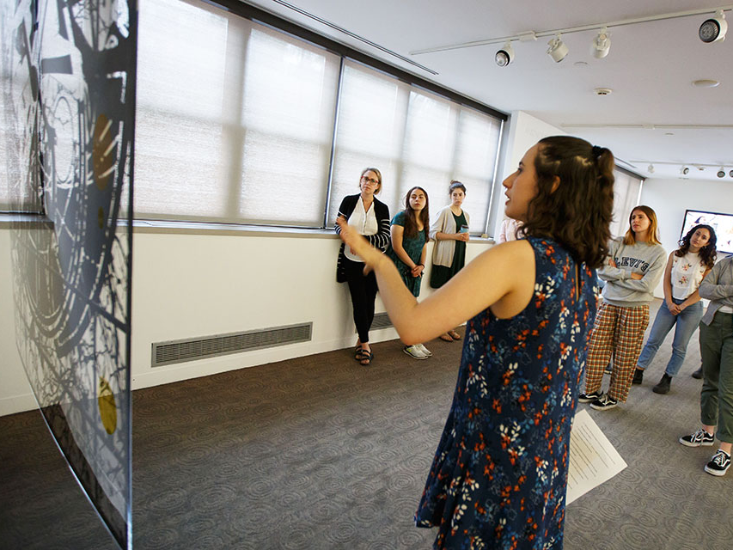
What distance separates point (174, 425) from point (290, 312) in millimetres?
1348

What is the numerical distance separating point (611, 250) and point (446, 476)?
314 centimetres

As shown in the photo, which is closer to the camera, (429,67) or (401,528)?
(401,528)

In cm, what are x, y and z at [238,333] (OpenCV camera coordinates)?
(-92, 42, 348)

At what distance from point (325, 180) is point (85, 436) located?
3435 millimetres

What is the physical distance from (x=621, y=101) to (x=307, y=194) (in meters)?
3.14

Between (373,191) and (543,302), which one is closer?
(543,302)

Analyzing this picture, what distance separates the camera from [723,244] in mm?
9747

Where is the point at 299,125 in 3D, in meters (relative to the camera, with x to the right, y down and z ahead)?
(-0.52, -1.15, 3.73)

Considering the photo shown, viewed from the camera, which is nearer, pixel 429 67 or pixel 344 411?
pixel 344 411

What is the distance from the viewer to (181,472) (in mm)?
2220

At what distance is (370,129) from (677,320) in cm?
317

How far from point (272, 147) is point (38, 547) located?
2.73 meters

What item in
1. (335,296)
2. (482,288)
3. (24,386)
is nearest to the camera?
(482,288)

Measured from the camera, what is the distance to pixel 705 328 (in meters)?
2.92

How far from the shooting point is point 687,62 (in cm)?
322

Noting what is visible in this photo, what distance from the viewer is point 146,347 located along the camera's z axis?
2.99 meters

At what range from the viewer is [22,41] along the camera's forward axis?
0.85m

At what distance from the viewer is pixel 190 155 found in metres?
3.17

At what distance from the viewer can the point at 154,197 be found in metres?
3.06

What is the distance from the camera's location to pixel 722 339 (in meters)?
2.83

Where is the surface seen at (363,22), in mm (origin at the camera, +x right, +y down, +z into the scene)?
(-16, -1743, 3311)

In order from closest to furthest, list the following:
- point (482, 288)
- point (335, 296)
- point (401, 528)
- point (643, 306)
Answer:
point (482, 288)
point (401, 528)
point (643, 306)
point (335, 296)
